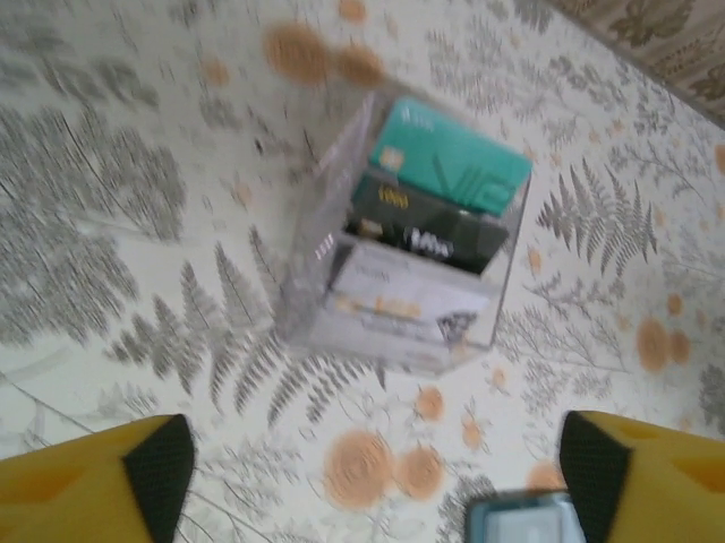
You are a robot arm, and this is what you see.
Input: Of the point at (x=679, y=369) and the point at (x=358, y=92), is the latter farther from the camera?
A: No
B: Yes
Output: A: No
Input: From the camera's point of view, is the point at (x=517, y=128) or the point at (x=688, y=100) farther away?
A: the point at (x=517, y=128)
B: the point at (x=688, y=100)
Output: B: the point at (x=688, y=100)
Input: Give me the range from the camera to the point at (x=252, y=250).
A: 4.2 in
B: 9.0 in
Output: B: 9.0 in
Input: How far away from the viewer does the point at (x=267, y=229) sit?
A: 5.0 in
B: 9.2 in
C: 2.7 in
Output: B: 9.2 in
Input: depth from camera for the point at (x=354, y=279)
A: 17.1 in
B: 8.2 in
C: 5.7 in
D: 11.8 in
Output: B: 8.2 in
